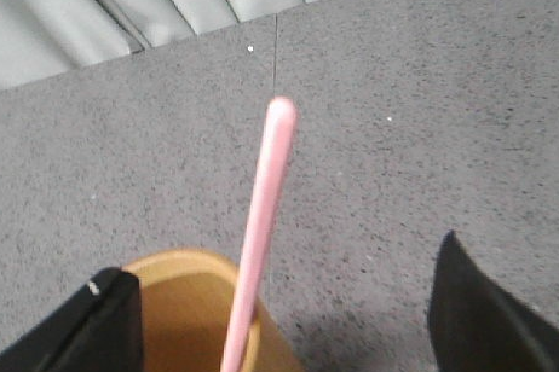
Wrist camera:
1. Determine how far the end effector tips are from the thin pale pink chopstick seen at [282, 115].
51mm
